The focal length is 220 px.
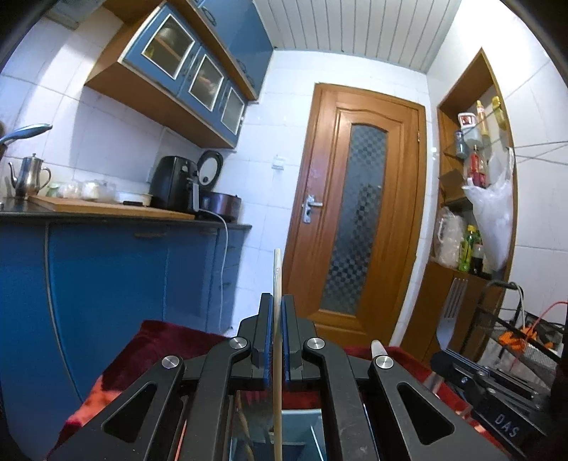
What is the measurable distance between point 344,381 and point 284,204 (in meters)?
1.402

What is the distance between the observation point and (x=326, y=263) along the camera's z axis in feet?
4.504

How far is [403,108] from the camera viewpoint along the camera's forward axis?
3.939ft

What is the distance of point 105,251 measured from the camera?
0.451 metres

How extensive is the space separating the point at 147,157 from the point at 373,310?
1.712 meters

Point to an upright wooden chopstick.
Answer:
(277, 280)

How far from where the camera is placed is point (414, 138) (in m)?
1.205

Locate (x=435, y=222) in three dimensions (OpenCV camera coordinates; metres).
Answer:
(0.962, -0.126, 1.098)

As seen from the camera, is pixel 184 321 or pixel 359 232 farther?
pixel 359 232

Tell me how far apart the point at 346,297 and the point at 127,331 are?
4.090ft

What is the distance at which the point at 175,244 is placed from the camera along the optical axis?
2.538 ft

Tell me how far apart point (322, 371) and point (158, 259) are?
759mm

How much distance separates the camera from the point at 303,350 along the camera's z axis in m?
0.078

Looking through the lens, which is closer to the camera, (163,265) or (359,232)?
(163,265)

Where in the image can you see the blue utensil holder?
[302, 426]

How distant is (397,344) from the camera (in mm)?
1240

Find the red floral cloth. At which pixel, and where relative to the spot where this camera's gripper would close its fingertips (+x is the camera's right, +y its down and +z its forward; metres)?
[156, 340], offset (-0.216, 0.139, 0.185)

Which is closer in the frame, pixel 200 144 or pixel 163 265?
pixel 163 265

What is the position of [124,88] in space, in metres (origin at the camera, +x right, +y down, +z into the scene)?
(-0.673, -0.671, 0.589)

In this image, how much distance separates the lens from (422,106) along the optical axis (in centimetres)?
116.4
